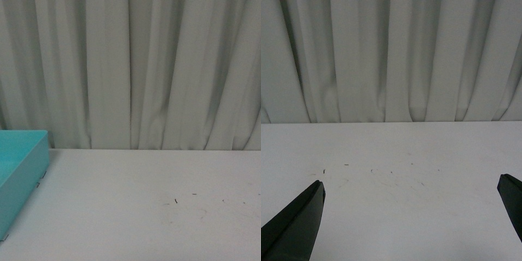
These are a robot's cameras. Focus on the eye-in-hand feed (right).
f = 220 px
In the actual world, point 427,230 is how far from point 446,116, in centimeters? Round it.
35
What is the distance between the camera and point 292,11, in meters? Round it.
0.50
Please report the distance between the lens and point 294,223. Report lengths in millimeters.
72
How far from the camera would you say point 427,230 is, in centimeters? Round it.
37
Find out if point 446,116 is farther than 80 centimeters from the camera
No
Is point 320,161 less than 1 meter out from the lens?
Yes
